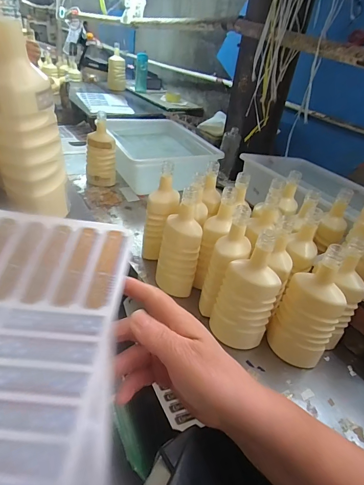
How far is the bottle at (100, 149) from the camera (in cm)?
111.2
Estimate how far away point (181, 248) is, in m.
0.640
